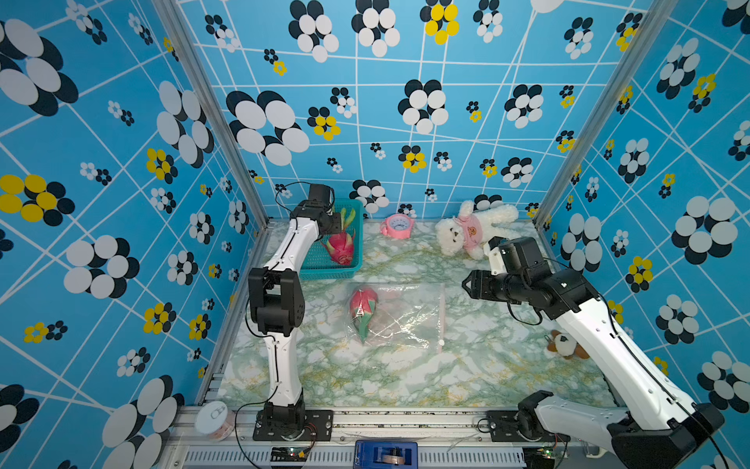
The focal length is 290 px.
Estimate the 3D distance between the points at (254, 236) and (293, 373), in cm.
73.6
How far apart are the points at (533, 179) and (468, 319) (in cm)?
59.7
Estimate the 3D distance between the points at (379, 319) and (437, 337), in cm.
20.4
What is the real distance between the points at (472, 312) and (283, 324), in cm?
63.5
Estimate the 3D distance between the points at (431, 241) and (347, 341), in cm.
51.0
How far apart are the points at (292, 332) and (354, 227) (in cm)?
53.0
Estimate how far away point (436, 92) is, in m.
0.873
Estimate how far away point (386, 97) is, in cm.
88.7
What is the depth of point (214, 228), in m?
0.935
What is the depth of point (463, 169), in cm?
108.6
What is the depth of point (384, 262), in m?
1.097
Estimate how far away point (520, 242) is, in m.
0.535
